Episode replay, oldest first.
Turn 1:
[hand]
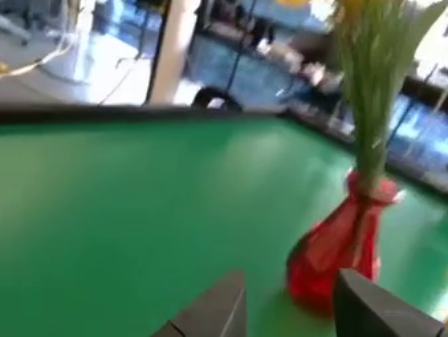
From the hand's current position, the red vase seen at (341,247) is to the right.
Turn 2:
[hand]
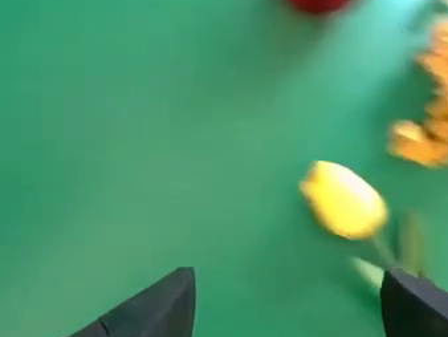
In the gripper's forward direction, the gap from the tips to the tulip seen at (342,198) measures 5.8 inches.
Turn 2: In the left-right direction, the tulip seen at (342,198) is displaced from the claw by 2.1 inches to the right.
